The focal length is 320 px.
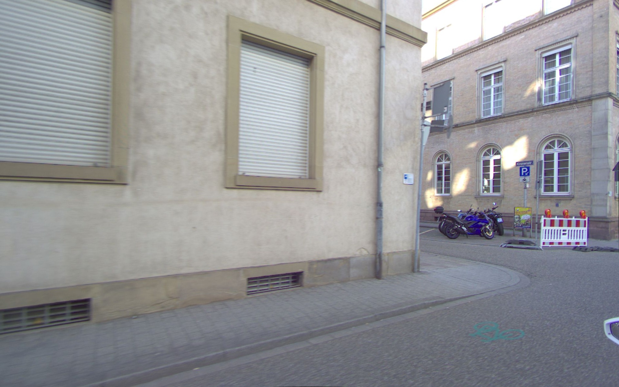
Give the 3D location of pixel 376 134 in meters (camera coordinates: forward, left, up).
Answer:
(6.14, -1.24, 1.14)

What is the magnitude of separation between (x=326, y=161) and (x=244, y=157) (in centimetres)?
145

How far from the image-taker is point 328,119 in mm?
5600

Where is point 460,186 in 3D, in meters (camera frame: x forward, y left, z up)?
(18.94, -8.86, 0.52)

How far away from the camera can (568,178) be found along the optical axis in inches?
571

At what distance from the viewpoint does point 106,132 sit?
378 centimetres

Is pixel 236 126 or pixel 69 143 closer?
pixel 69 143

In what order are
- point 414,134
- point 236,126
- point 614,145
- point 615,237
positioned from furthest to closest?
point 614,145
point 615,237
point 414,134
point 236,126

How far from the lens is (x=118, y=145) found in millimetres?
3819

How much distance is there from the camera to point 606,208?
45.6ft

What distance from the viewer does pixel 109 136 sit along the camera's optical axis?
3794 mm

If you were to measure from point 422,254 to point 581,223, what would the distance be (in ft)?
23.6

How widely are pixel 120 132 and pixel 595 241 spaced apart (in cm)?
1592

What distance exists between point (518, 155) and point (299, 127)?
15310 mm

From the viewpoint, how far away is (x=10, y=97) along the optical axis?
345 centimetres

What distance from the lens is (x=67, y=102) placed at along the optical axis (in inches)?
146

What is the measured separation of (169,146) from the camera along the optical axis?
416 centimetres

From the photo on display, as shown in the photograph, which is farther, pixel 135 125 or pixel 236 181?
pixel 236 181

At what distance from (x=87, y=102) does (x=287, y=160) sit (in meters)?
2.79

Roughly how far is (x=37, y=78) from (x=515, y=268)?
9.03m

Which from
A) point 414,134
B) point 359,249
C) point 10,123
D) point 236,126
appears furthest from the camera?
point 414,134

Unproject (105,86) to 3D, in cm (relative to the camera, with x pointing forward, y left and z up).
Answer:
(387, 252, 128)

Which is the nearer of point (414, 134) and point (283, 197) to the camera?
point (283, 197)
